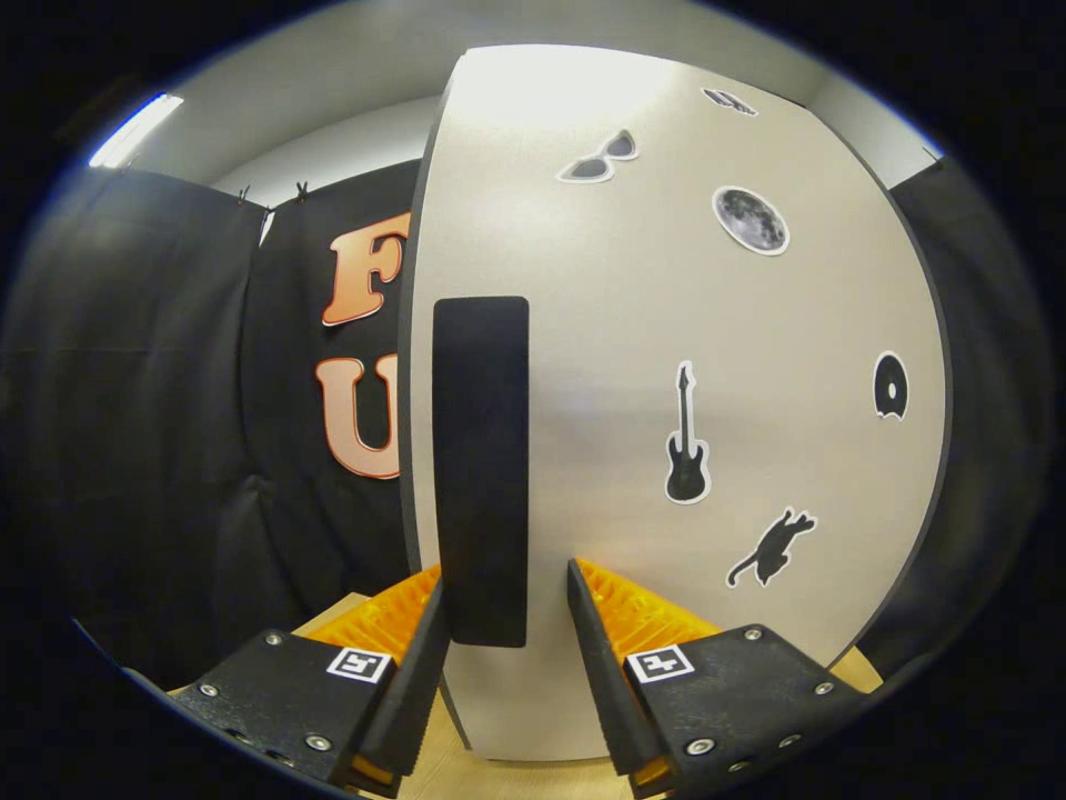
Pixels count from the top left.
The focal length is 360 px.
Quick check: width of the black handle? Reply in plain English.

3.2 centimeters or so.

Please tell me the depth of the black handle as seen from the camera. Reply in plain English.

That's 12.3 centimeters.

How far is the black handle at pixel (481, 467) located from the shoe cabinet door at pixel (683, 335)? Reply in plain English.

That's roughly 10.2 centimeters.

